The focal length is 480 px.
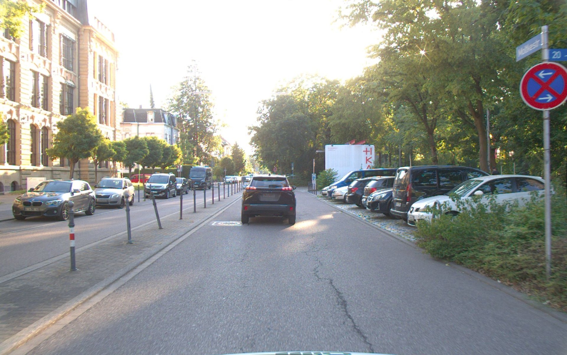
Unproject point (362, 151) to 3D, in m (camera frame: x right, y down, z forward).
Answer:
(6.12, -1.78, 39.15)

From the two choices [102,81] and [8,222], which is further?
[102,81]

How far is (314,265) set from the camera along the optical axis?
330 inches

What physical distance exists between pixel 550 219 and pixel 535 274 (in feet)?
3.86

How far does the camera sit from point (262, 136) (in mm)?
69028

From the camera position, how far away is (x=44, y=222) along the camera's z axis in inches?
672

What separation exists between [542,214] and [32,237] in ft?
40.0

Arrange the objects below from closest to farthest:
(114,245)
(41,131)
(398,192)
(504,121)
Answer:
(114,245) → (398,192) → (504,121) → (41,131)

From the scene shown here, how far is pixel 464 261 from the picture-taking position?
850 cm

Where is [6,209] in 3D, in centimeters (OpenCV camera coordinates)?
(-1306, 154, 2214)

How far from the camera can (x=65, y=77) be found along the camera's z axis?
157 ft

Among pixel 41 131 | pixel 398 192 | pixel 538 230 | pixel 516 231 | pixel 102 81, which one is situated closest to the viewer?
pixel 538 230

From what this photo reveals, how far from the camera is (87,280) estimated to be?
6883 millimetres

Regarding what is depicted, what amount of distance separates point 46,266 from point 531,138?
92.6 ft

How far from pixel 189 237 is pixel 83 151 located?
1074 inches

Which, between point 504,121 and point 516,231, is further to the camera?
point 504,121

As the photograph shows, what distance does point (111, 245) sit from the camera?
34.3 ft

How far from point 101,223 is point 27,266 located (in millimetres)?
8084

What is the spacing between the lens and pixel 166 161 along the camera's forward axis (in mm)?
61462

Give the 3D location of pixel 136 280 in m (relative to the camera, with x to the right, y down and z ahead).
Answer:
(-2.28, 1.51, 7.14)

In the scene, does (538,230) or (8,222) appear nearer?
(538,230)

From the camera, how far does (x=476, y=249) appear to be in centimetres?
838

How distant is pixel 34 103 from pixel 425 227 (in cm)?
4175
